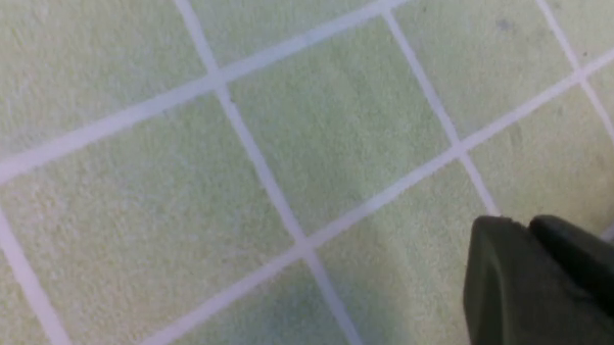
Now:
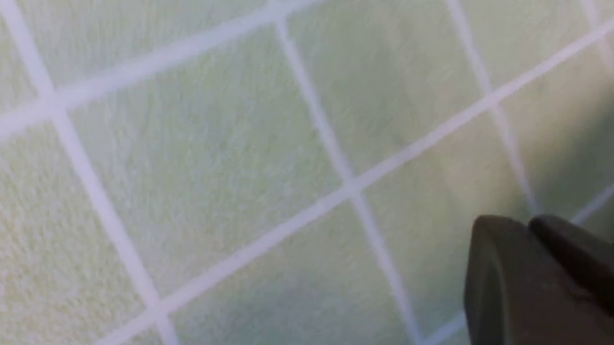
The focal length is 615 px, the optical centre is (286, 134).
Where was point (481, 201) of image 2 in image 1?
[454, 257]
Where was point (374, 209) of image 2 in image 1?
[329, 270]
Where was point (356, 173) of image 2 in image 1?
[308, 231]
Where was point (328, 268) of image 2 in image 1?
[278, 335]
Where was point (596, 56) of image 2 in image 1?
[580, 99]
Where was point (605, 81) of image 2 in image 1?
[593, 124]
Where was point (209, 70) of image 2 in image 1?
[146, 136]
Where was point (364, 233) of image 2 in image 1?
[318, 296]
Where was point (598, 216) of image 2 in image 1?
hidden
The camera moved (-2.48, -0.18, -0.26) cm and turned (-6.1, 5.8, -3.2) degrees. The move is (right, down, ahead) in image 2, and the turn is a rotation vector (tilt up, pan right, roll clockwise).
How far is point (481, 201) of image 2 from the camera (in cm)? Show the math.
In image 1: (454, 257)
Lens distortion: small
Corrected for the turn = (454, 257) rotated by (6.1, -5.8, 3.2) degrees = (382, 195)
Shift in x = 382 - 481 = -99 px
Pixels from centre = 382 - 286 = 96 px
Depth = (focal length * move right - pixels from centre * move ahead) / shift = (615 * (-2.48) - 96 * (-0.26)) / (-99) = (-1525.2 - (-24.96)) / (-99) = -1500.24 / (-99) = 15.2 cm
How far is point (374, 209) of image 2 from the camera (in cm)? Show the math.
In image 1: (329, 270)
Lens distortion: small
Corrected for the turn = (329, 270) rotated by (6.1, -5.8, 3.2) degrees = (261, 203)
Shift in x = 261 - 374 = -113 px
Pixels from centre = 261 - 286 = -25 px
Depth = (focal length * move right - pixels from centre * move ahead) / shift = (615 * (-2.48) - (-25) * (-0.26)) / (-113) = (-1525.2 - 6.5) / (-113) = -1531.7 / (-113) = 13.6 cm
